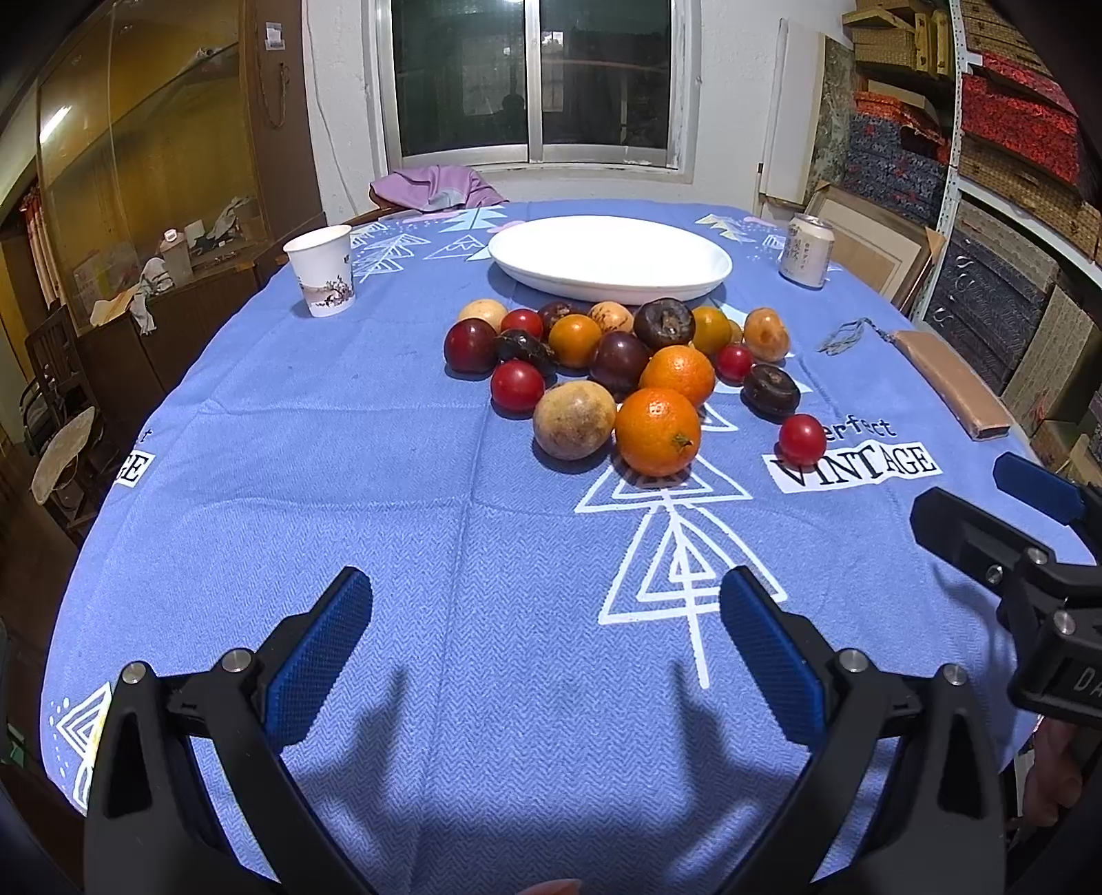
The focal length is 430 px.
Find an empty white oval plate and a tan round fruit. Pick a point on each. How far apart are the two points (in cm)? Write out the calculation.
Empty white oval plate: pixel (610, 259), depth ≈ 44.2 cm
Tan round fruit: pixel (574, 420), depth ≈ 20.9 cm
Difference in the image plane ≈ 21.4 cm
Depth difference = 44.2 − 20.9 = 23.3 cm
Total distance = √(difference in the image plane² + depth difference²) = √(21.4² + 23.3²) = 31.6 cm
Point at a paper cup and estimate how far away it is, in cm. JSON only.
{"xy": [319, 271], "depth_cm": 34.5}
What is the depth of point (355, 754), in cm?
12.0
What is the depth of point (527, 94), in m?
1.12
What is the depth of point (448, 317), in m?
0.36
